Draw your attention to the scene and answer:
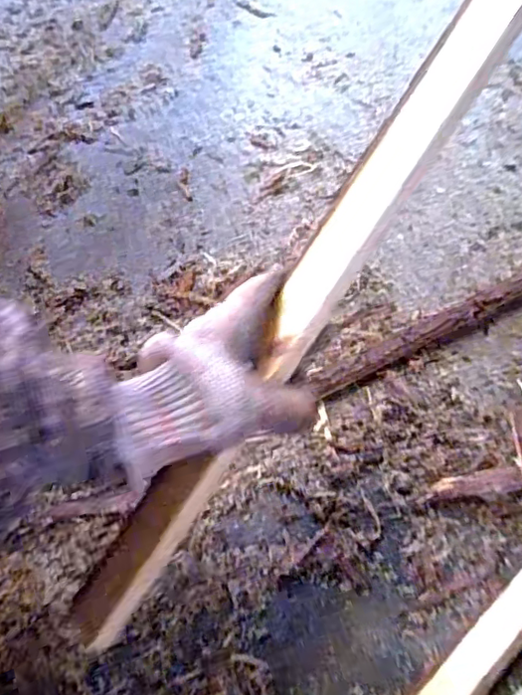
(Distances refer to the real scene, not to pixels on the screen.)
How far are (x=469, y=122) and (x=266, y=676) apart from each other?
59.9cm

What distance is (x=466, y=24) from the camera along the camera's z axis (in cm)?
36.6

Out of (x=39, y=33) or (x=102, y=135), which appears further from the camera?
(x=39, y=33)

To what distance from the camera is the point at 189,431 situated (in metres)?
0.298

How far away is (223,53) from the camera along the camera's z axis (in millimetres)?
720

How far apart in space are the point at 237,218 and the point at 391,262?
0.153 m

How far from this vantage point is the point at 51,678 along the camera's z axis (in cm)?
35.6

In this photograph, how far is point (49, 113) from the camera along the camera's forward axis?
24.71 inches

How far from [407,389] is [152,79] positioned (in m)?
0.461

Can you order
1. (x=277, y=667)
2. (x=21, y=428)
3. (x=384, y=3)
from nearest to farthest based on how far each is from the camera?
1. (x=21, y=428)
2. (x=277, y=667)
3. (x=384, y=3)

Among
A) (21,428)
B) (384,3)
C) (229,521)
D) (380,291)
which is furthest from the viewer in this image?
(384,3)

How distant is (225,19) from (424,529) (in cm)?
65.9

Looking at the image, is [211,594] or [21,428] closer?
[21,428]

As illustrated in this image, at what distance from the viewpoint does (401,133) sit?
0.356 meters

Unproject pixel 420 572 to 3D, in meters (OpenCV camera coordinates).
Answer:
(0.110, 0.158, 0.415)

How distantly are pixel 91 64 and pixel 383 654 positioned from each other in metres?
0.675

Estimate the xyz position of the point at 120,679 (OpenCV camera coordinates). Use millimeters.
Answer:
(-90, 214, 362)

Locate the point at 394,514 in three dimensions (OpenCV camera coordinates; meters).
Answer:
(0.097, 0.124, 0.436)

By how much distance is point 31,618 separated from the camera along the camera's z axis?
369mm

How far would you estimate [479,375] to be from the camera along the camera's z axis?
513mm

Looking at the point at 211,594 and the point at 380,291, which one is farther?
the point at 380,291

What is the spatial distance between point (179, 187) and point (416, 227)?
0.779 ft

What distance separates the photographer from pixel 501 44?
0.359 metres
